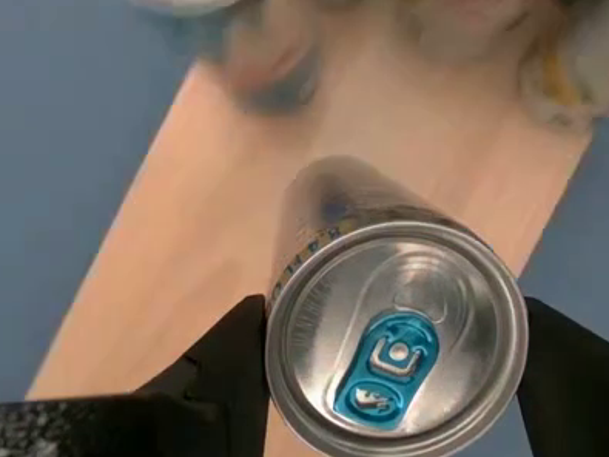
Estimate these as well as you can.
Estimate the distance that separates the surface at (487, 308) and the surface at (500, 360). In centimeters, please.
1.0 centimeters
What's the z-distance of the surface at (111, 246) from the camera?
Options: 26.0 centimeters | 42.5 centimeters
26.0 centimeters
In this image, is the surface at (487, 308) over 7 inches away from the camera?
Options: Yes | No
No
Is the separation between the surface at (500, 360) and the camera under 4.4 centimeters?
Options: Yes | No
No
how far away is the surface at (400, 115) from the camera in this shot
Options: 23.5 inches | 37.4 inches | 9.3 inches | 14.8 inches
9.3 inches
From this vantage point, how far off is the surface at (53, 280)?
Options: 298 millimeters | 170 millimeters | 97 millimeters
298 millimeters
